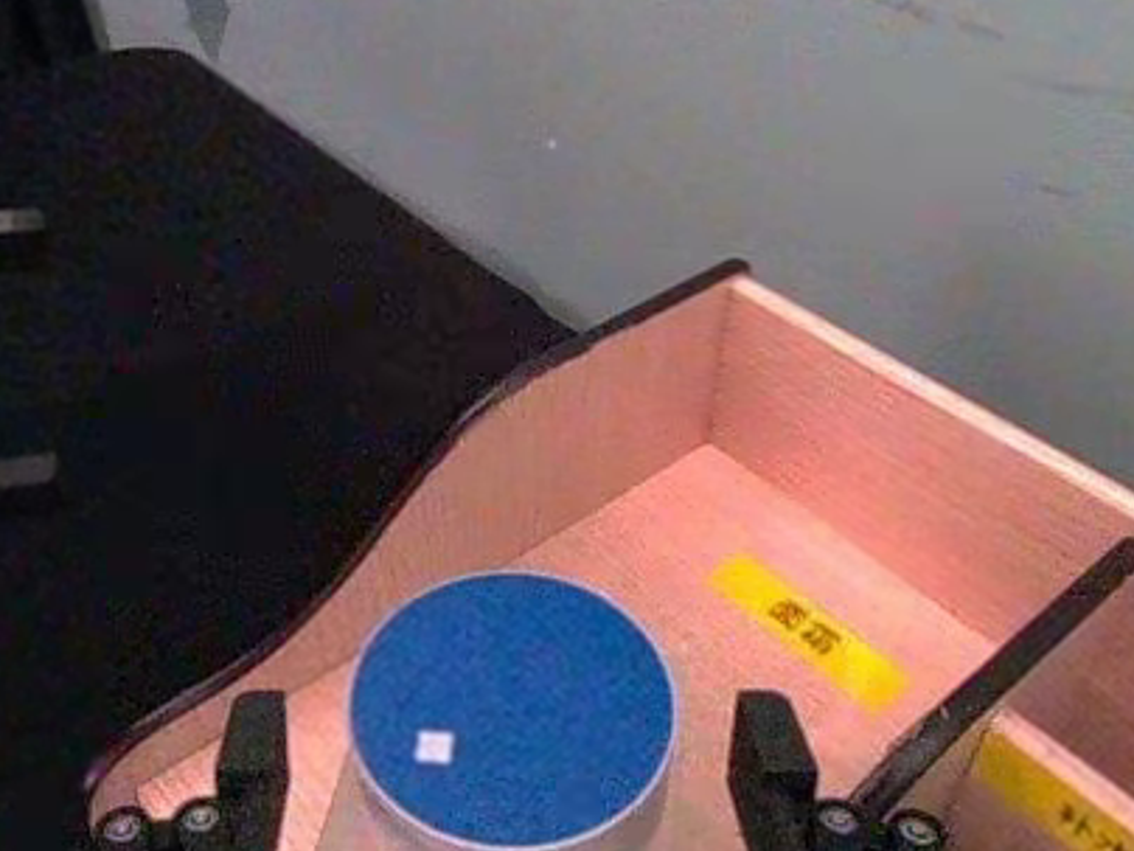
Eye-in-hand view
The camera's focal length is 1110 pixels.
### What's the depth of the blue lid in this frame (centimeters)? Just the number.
17.0

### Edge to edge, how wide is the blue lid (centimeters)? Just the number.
4.9

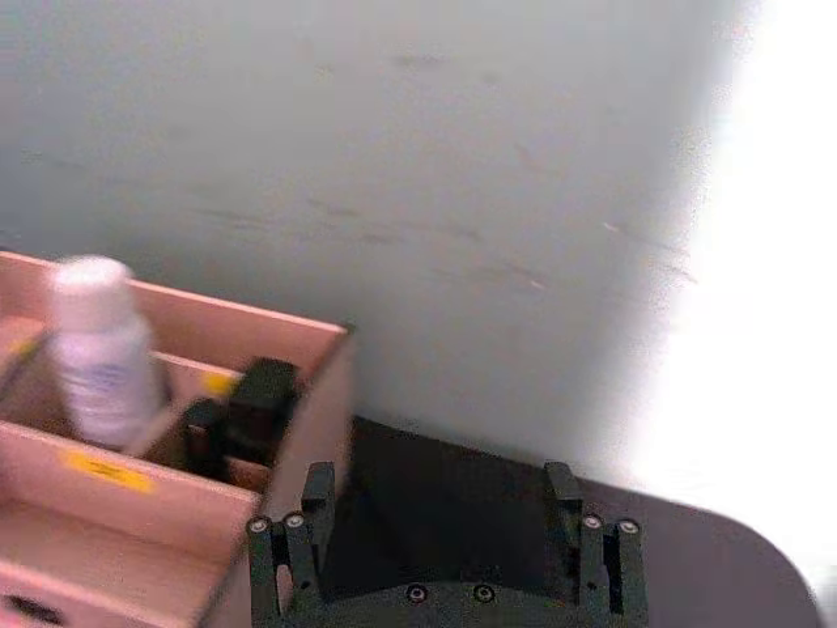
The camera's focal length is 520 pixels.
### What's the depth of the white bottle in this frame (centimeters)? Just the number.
25.2

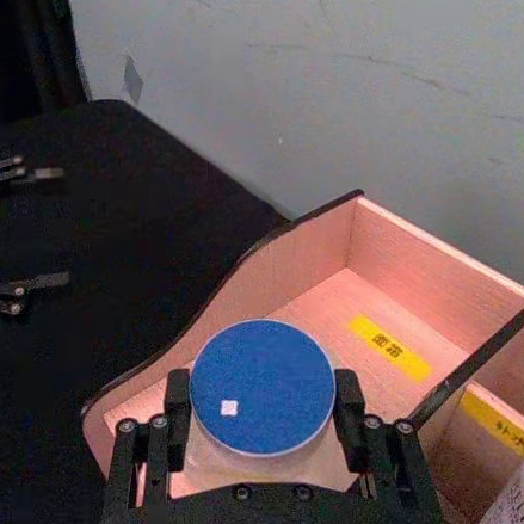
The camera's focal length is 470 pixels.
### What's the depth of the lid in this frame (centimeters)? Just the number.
14.9

